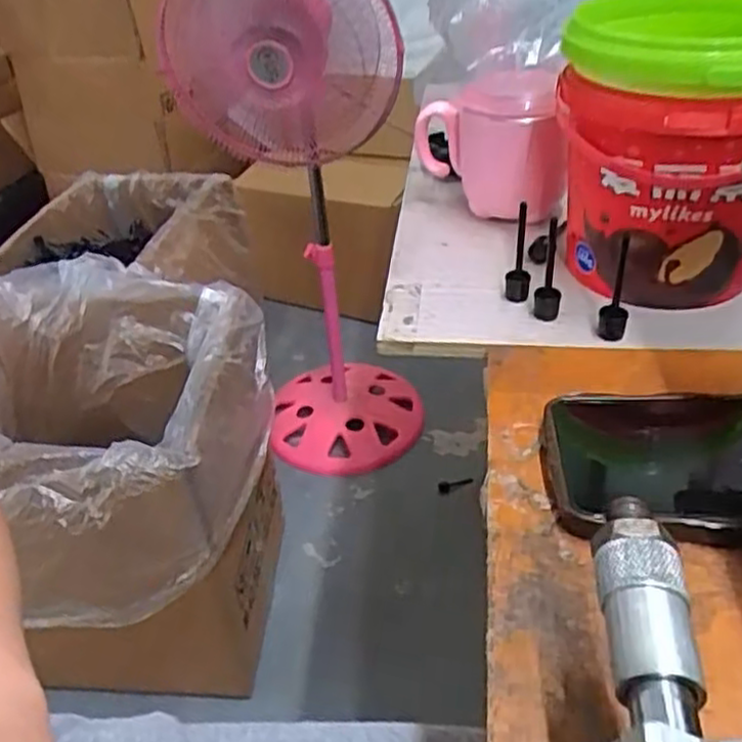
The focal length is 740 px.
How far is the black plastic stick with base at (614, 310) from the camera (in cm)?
41.7
